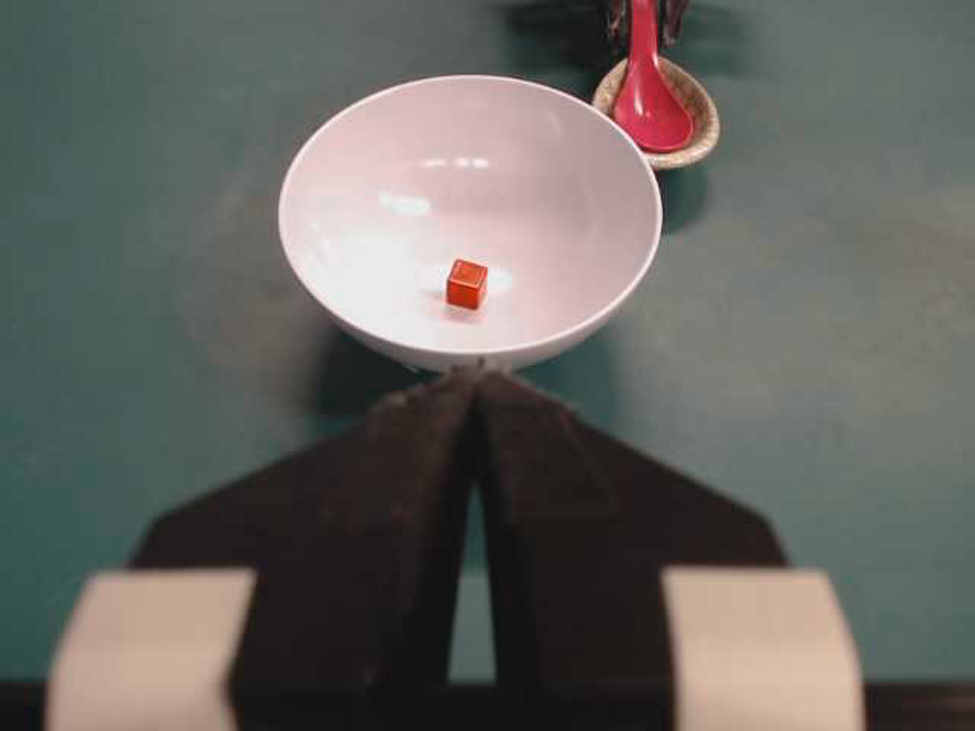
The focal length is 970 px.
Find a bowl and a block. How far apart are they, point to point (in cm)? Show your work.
Bowl: at (352, 168), depth ~ 41.9 cm
Block: at (465, 284), depth ~ 40.9 cm
Gap in the image plane ~ 7.0 cm
Depth gap = 41.9 - 40.9 = 1.0 cm
Total distance = sqrt(gap in the image plane**2 + depth gap**2) = sqrt(7.0**2 + 1.0**2) = 7.1 cm
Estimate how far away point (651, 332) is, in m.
0.426
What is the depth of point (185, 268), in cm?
44.6
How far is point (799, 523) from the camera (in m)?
0.373
